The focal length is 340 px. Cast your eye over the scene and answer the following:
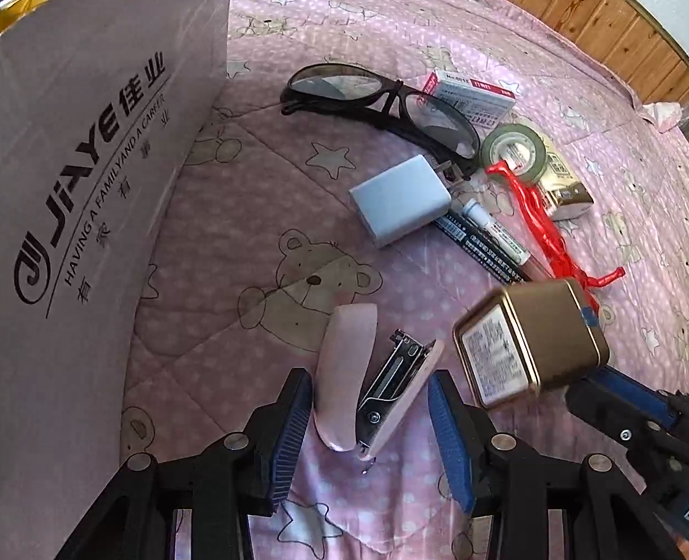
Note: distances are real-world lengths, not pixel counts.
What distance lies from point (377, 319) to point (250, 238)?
0.234 feet

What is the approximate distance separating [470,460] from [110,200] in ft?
0.45

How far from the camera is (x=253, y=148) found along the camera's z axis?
183mm

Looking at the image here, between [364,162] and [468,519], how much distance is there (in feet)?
0.65

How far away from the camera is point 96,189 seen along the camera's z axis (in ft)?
0.28

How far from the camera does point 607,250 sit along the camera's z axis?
0.21 metres

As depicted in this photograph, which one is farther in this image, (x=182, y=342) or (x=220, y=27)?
(x=220, y=27)

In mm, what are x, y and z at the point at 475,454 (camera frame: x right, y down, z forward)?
(32, 43, 70)

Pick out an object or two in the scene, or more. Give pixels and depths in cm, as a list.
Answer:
- pink bedcover [238, 270]: 14.9 cm
- gold tin [533, 341]: 10.5 cm
- white pen [501, 232]: 17.3 cm
- pink stapler [347, 380]: 12.3 cm
- white plug charger [402, 205]: 15.4 cm
- black marker [484, 254]: 17.2 cm

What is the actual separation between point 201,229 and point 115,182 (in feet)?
0.19

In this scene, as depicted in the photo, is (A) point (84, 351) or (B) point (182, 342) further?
(B) point (182, 342)

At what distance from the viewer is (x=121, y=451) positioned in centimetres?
10.4

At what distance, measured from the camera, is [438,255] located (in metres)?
0.17

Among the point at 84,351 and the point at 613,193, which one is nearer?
the point at 84,351

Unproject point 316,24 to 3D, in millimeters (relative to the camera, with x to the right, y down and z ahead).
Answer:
(-34, -261, 270)

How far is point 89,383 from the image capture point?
8.8 cm

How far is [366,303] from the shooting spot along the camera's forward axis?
15.3cm

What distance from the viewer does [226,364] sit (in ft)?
0.42
